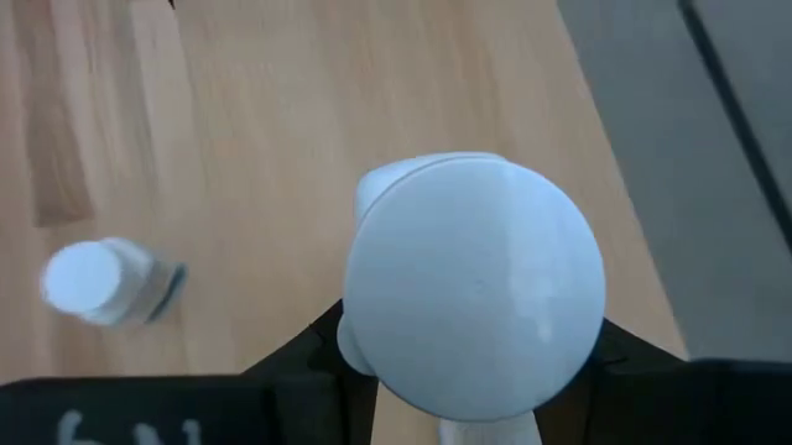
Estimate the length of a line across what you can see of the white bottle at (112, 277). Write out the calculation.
True size ≈ 5.0 cm
Edge pixels: (95, 323), (127, 240)
Apparent size = √((127 − 95)² + (323 − 240)²) = 89 px
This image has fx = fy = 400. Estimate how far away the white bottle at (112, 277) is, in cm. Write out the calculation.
Depth = focal length × true size ÷ apparent size = 400 × 5.0 ÷ 89 = 22.5 cm
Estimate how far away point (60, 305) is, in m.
0.211
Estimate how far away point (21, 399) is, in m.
0.034
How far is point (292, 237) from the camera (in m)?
0.172
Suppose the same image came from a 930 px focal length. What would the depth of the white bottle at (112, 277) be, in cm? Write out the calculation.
Depth = focal length × true size ÷ apparent size = 930 × 5.0 ÷ 89 = 52.2 cm
